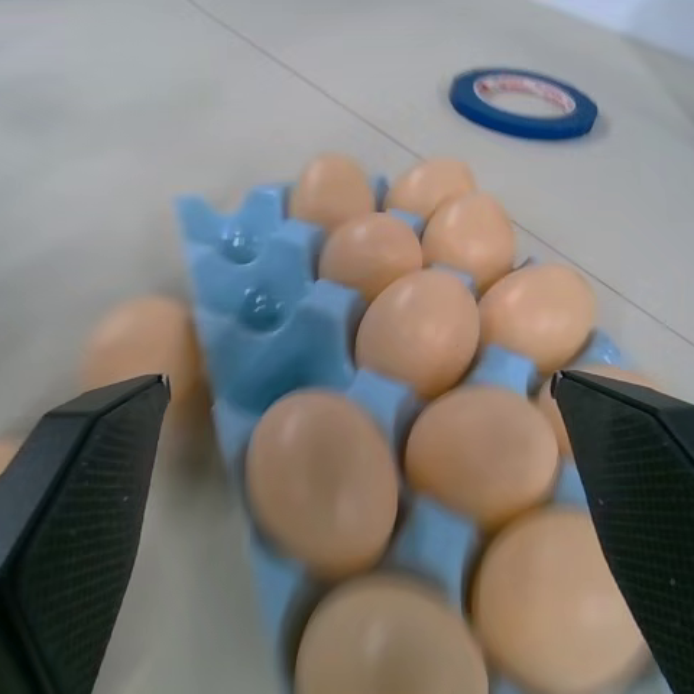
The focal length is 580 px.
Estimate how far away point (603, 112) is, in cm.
44.4
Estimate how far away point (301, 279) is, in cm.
24.1
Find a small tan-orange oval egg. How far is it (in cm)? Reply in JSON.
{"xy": [386, 635], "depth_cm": 12.6}
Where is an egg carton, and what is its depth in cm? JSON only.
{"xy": [279, 310], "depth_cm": 23.2}
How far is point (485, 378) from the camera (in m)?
0.187
